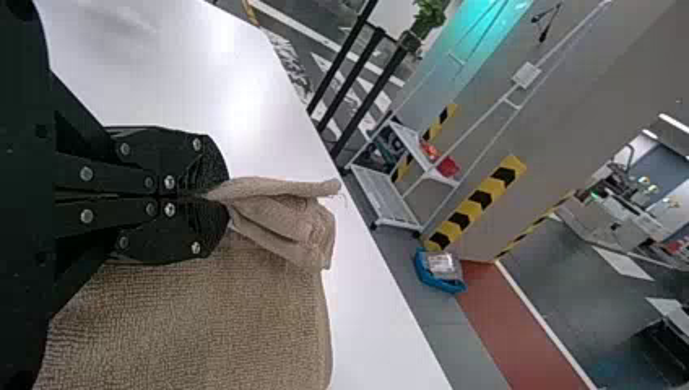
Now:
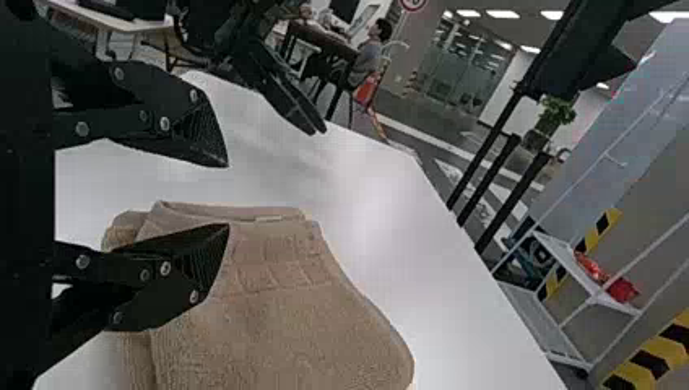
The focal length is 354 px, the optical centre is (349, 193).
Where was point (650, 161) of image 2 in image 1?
[482, 61]
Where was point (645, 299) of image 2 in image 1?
[462, 173]
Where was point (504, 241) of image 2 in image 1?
[368, 131]
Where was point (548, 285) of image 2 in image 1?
[399, 168]
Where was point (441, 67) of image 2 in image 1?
out of view
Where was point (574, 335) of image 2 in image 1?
[412, 205]
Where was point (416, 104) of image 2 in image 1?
out of view
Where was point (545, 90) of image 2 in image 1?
out of view
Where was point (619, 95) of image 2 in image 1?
out of view
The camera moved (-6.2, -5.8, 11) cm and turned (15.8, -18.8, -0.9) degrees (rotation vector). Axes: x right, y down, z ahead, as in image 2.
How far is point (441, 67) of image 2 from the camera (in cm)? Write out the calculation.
Match in image 1: out of view, so can't triangulate
Depth ≈ 593.9 cm
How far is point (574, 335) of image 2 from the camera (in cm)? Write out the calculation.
Match in image 1: (412, 205)
Lens distortion: small
Corrected for the turn = (412, 205) rotated by (-15.8, 18.8, 0.9) degrees = (551, 318)
Shift in x = 551 − 574 = -23 px
Pixels from centre = 551 − 349 = 202 px
Depth = (focal length × move right − pixels from centre × move ahead) / shift = (354 × (-6.2) − 202 × 11) / (-23) = (-2194.8 − 2222) / (-23) = -4416.8 / (-23) = 192.0 cm
